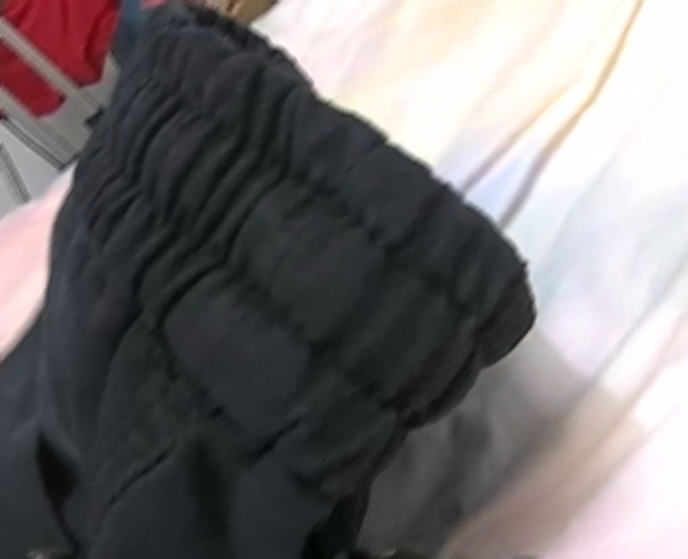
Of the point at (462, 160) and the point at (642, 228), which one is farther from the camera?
The point at (462, 160).

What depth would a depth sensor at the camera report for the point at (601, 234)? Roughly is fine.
22 cm.

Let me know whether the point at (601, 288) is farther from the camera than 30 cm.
No.

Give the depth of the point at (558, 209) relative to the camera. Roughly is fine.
24 cm.

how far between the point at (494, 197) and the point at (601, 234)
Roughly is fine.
5 cm.

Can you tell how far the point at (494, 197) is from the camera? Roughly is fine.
26 cm.

